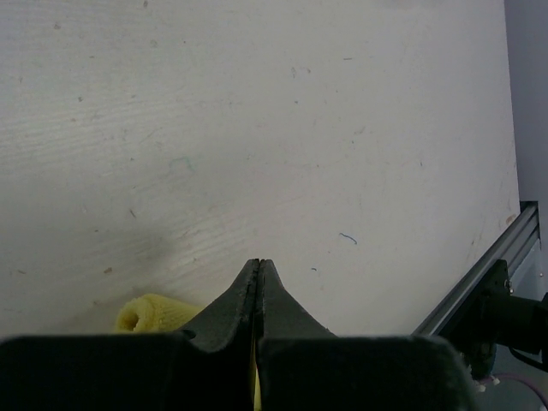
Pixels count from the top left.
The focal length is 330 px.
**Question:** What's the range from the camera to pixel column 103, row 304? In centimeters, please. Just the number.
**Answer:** 15.8

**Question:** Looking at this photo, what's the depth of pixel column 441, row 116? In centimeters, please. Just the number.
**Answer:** 37.1

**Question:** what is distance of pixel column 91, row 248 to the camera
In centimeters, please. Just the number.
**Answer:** 15.4

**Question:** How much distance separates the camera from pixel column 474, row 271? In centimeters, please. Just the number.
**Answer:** 44.0

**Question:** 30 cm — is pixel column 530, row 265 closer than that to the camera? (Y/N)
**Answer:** N

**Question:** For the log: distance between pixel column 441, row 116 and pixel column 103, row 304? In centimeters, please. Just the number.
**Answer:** 37.2

